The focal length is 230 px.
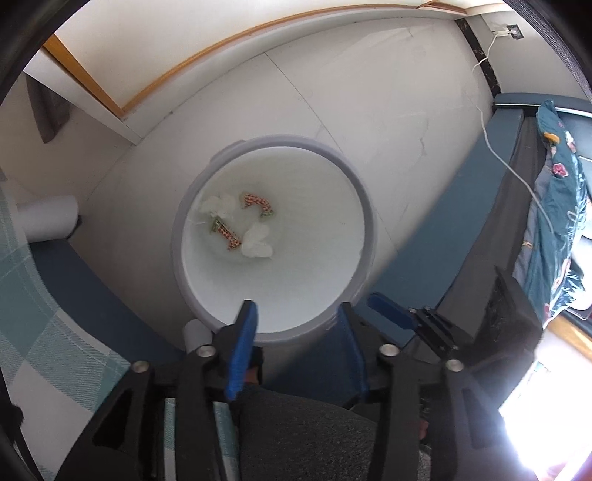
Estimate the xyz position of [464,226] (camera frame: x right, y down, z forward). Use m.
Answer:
(0.417, -0.065, 0.448)

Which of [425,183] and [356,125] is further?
[425,183]

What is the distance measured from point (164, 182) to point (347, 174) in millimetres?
307

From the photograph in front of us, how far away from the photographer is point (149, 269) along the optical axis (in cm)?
35.8

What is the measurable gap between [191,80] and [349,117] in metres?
0.34

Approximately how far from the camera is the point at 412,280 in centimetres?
46.8

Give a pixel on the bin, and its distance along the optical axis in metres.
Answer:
[365,207], 0.218 metres

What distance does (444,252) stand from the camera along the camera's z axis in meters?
0.45

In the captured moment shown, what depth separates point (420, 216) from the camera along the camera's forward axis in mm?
589

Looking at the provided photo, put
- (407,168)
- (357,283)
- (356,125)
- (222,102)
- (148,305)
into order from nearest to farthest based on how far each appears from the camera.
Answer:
(357,283) < (222,102) < (148,305) < (356,125) < (407,168)

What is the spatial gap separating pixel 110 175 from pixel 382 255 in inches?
24.83

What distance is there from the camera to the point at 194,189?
147 mm

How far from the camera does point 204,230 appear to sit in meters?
0.32

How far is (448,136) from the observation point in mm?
575

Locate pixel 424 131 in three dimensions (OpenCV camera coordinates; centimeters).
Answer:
(38.4, -35.9, 52.6)

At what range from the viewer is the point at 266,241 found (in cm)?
39.8

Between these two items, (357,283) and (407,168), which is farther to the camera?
(407,168)

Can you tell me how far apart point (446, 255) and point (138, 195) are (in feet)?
2.08
